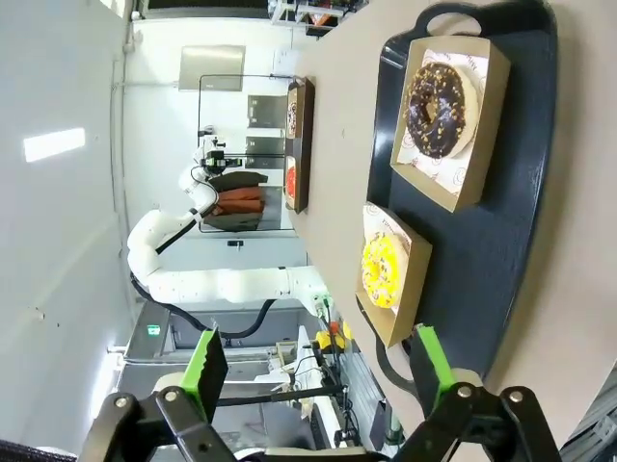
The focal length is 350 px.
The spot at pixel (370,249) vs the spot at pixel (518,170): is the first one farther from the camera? yep
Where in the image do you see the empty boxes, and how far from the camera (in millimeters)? no empty boxes in this image
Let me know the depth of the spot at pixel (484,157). approximately 262 millimeters
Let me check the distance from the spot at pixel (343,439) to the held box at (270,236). not visible
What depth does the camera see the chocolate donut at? approximately 284 millimeters
